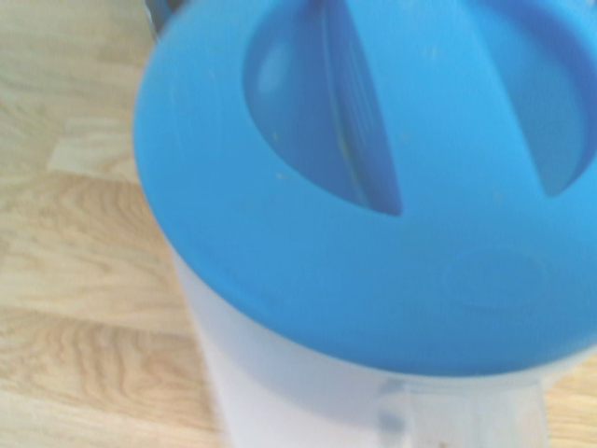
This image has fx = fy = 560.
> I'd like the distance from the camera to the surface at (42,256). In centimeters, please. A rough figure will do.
36 cm
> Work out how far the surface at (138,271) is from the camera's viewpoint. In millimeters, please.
360 mm
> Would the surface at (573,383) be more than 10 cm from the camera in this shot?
yes
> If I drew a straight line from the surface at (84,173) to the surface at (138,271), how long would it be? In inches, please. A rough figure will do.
3 in
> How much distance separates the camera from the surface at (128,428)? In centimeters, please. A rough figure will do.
32 cm
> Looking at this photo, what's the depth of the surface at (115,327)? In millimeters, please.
344 mm
